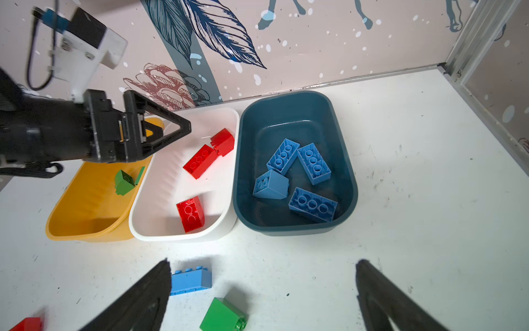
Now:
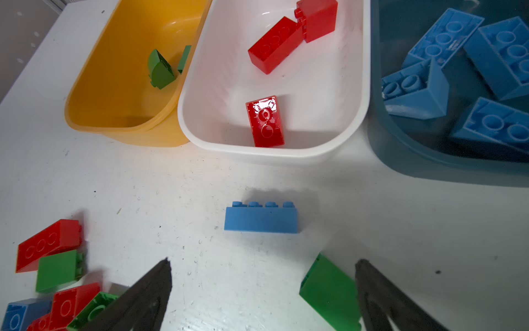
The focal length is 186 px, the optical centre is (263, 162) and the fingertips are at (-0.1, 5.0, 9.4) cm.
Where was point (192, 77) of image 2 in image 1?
[141, 191]
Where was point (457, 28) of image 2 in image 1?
[289, 149]
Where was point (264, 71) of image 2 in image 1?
[194, 177]
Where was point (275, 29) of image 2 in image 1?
[199, 152]
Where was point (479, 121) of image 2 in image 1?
[296, 200]
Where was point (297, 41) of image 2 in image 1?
[214, 157]
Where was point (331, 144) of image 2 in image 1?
[216, 223]
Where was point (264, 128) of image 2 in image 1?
[189, 217]
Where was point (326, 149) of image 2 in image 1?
[213, 227]
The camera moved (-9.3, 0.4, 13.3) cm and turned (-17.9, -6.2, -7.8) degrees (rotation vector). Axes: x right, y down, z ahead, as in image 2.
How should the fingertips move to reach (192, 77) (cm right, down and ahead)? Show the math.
Same point in image 1: (141, 191)
Lens distortion: small, but non-square pixels can throw off triangulation
Estimated depth ≈ 18.5 cm
Right of the camera ≈ -7.2 cm
Down from the camera ≈ -7.9 cm
From the fingertips = (right, down, depth) − fingertips = (-7.2, -7.9, 18.5) − (-0.1, 5.0, 9.4) = (-7.1, -12.9, 9.1) cm
Between the fingers? no
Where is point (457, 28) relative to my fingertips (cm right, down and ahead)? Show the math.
Same point in image 1: (289, 149)
Lens distortion: small
Without the rotation = (289, 149) rotated by (17.9, 6.2, 7.8) degrees = (319, 92)
Shift in x = 319 − 457 = -138 px
Pixels from centre = 319 − 263 = 56 px
Depth = (focal length × move right − pixels from centre × move ahead) ÷ shift = (186 × (-9.3) − 56 × 13.3) ÷ (-138) = (-1729.8 − 744.8) ÷ (-138) = -2474.6 ÷ (-138) = 17.9 cm
Right of the camera ≈ 18.7 cm
Down from the camera ≈ -12.1 cm
From the fingertips = (right, down, depth) − fingertips = (18.7, -12.1, 17.9) − (-0.1, 5.0, 9.4) = (18.8, -17.1, 8.5) cm
Between the fingers? no
